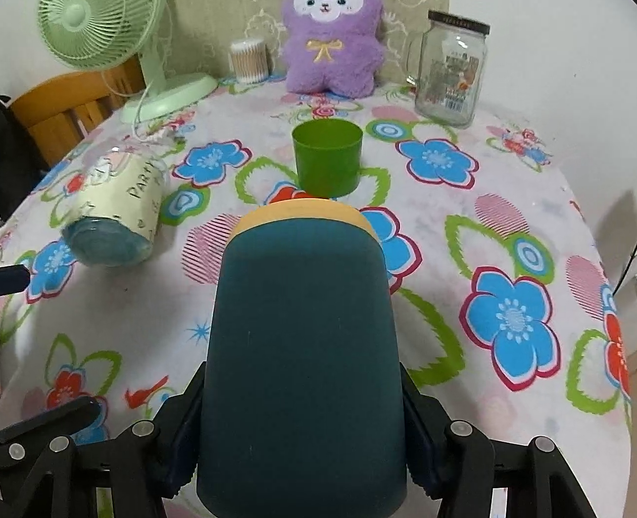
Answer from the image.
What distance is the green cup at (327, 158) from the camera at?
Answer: 21 cm.
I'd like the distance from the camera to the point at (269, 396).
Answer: 7 cm.
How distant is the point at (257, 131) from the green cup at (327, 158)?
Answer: 14 cm.
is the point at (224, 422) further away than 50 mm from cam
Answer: Yep.
